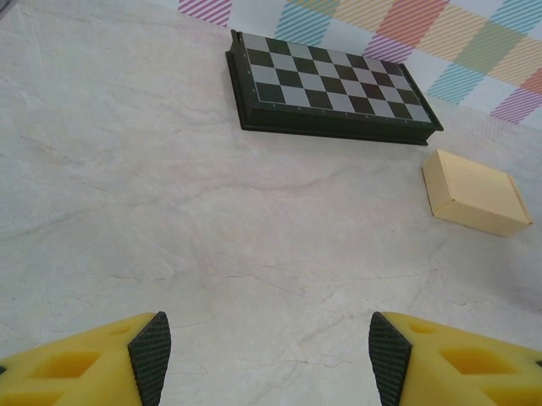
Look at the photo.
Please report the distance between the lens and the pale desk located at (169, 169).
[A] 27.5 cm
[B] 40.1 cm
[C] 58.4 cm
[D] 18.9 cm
B

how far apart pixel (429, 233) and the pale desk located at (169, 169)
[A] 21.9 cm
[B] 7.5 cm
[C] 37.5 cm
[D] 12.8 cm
C

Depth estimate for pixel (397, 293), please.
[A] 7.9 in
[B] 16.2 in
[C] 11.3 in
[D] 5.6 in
B

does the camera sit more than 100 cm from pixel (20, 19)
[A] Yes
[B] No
B

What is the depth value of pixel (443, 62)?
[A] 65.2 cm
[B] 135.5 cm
A

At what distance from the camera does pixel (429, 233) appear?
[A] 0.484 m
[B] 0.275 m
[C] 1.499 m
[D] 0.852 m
A

